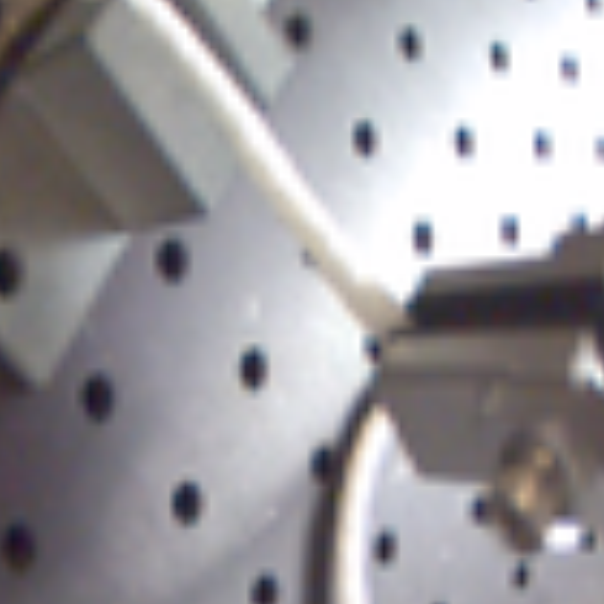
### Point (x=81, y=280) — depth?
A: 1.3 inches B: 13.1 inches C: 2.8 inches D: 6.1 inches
D

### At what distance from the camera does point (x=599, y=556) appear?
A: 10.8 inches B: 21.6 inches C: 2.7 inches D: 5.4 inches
A

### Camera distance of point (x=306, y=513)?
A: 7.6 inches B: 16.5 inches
A

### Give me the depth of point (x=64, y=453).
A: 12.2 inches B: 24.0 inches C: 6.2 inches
C

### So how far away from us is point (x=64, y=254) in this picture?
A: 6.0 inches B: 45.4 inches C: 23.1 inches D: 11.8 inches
A

